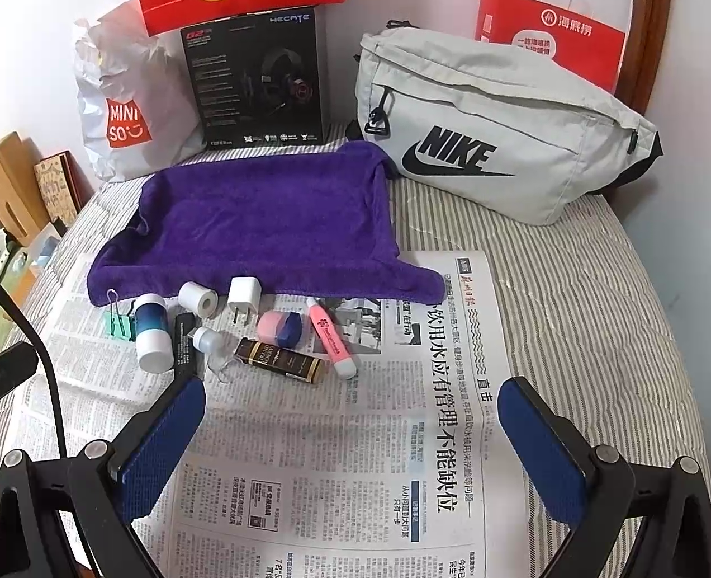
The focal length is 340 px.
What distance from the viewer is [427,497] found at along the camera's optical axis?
0.218 meters

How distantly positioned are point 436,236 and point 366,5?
1.269 feet

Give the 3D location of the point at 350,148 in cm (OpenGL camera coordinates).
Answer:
(-0.7, 19.3, -44.7)

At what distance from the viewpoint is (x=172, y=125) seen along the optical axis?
0.453 m

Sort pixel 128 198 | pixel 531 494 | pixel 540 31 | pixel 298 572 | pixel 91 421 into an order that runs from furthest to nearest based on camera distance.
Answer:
pixel 128 198
pixel 540 31
pixel 91 421
pixel 531 494
pixel 298 572

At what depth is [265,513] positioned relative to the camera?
21.0 centimetres

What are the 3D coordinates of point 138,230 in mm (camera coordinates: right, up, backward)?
(-281, 73, -378)

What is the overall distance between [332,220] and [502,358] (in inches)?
9.59

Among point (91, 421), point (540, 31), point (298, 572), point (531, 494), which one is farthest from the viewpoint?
point (540, 31)

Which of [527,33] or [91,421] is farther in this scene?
[527,33]

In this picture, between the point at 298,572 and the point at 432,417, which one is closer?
the point at 298,572

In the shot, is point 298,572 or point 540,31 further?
point 540,31

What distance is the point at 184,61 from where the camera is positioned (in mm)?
428

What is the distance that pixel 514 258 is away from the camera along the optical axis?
365 millimetres

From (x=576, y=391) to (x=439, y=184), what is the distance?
301 mm

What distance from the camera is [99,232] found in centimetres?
42.2

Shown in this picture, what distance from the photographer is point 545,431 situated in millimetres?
76

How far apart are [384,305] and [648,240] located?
0.539 m

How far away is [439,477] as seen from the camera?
22.8cm

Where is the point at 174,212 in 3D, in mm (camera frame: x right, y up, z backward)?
(-255, 106, -427)

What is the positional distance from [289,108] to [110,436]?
1.618 feet

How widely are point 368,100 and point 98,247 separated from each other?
44.0cm

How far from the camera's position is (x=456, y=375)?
0.281 m
